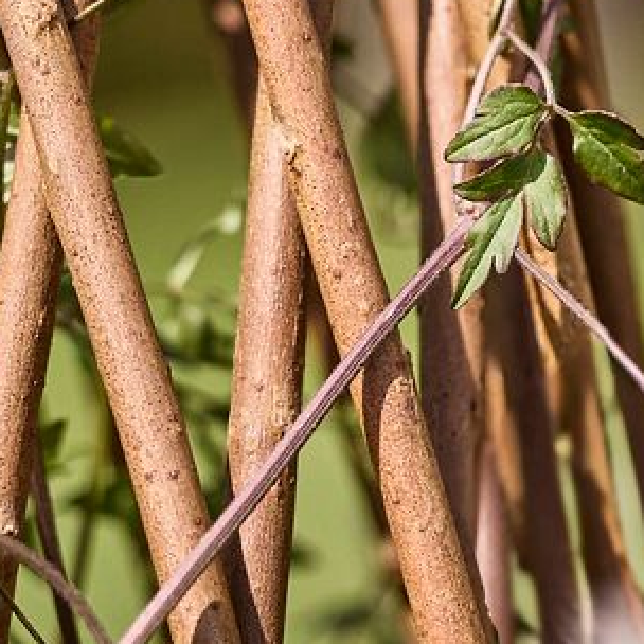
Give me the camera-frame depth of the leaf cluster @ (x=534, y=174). approximately 41.6 cm
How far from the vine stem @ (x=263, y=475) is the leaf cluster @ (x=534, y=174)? approximately 5.9 cm
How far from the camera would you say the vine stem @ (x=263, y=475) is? approximately 40.5 cm
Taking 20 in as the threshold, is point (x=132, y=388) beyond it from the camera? no
